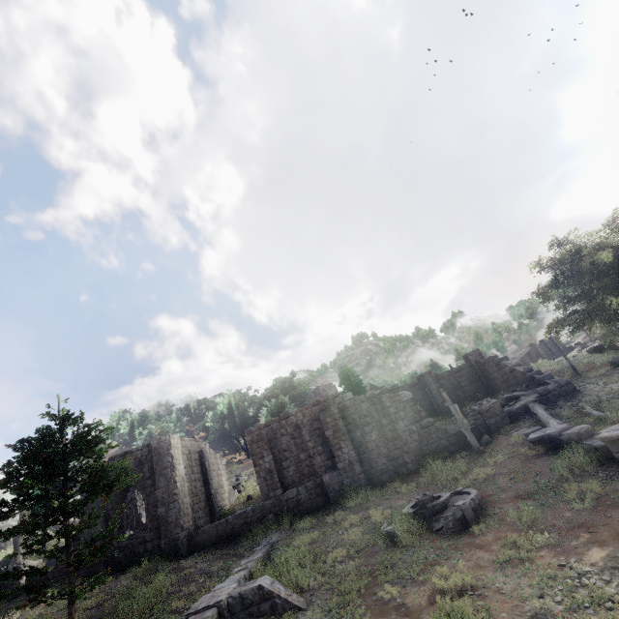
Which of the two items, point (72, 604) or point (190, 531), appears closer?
point (72, 604)

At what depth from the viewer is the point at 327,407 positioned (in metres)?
20.7

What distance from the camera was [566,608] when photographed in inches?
245

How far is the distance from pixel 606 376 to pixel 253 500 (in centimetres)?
2806

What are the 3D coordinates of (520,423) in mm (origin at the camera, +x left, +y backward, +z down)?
(-12259, -17953, 6592)

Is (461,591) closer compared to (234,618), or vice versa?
(461,591)

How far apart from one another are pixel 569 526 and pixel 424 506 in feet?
15.7

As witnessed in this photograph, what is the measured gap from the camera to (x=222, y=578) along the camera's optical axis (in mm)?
12531

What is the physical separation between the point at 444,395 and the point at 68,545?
692 inches

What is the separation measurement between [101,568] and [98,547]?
39.3 feet

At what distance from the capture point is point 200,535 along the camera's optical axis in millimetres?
18234

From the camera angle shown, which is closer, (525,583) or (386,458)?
(525,583)

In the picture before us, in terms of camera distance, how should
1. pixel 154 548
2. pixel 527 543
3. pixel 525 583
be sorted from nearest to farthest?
1. pixel 525 583
2. pixel 527 543
3. pixel 154 548

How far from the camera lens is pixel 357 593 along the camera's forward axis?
911 centimetres

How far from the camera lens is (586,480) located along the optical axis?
34.1ft

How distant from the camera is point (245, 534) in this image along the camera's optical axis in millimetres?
17406

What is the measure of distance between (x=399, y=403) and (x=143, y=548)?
17619 millimetres

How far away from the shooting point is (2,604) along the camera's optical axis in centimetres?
1588

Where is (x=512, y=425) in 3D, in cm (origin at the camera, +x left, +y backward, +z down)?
(-1175, -1795, 670)

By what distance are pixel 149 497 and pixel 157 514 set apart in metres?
1.10

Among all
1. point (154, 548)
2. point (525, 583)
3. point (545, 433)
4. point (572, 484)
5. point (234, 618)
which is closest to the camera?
point (525, 583)

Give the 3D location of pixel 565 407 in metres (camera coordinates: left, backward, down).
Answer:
(-14.34, -17.34, 5.50)

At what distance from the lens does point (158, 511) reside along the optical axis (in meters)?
18.7
